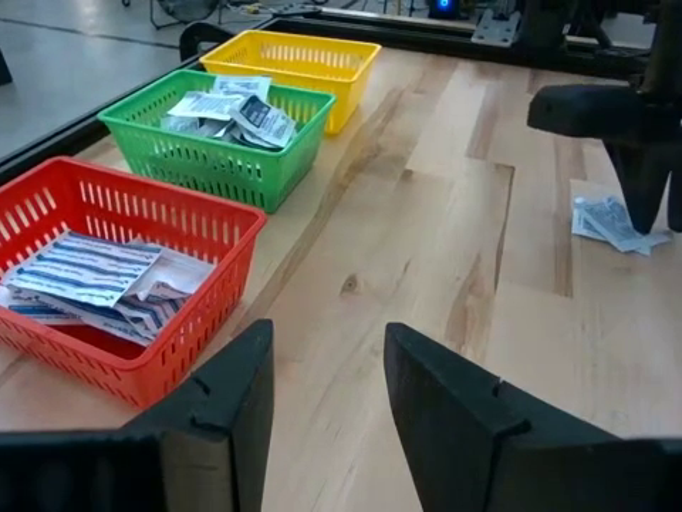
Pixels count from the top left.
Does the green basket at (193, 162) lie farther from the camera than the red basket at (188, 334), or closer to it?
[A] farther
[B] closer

[A]

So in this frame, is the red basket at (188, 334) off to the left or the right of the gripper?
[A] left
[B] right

[A]

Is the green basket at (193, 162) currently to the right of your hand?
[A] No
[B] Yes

[A]

